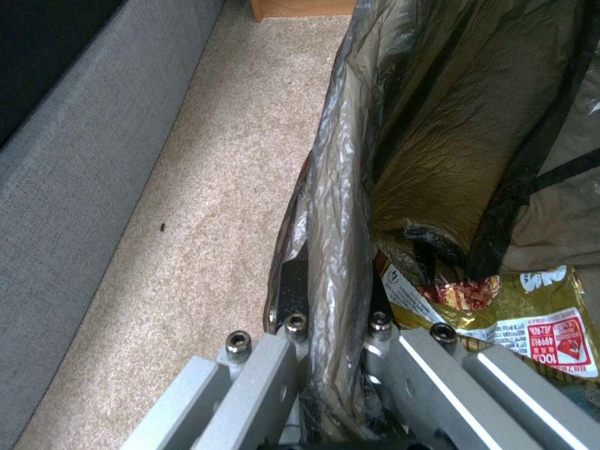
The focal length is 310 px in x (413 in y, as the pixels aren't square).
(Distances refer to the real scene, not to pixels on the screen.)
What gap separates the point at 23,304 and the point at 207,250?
262 mm

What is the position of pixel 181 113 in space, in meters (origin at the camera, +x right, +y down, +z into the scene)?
(-0.262, -0.196, 0.688)

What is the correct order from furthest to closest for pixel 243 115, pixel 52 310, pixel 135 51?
pixel 243 115 > pixel 135 51 > pixel 52 310

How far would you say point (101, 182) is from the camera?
52.5 cm

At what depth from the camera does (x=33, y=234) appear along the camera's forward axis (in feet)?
1.41

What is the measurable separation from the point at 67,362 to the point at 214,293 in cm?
26.1

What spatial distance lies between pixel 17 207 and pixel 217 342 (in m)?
0.30

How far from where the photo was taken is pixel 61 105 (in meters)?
0.45

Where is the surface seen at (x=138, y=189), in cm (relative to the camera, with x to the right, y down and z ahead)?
(-31.8, -5.9, 60.8)

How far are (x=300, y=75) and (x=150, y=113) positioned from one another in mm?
319

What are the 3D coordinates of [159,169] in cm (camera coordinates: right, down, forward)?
(-28.7, -9.2, 63.4)

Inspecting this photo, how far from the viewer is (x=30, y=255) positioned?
43.2 centimetres

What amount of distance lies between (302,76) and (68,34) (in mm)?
410

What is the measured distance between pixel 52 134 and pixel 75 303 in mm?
211

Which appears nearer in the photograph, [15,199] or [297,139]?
[15,199]

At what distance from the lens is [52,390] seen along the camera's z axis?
484 mm

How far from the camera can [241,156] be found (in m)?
0.60

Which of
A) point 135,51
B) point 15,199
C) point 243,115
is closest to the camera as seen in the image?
point 15,199

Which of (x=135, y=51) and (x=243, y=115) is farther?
(x=243, y=115)

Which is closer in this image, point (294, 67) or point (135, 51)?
point (135, 51)

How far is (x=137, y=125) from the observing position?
1.911ft

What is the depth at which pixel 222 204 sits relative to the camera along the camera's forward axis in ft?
1.86

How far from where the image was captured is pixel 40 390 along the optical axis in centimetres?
47.4
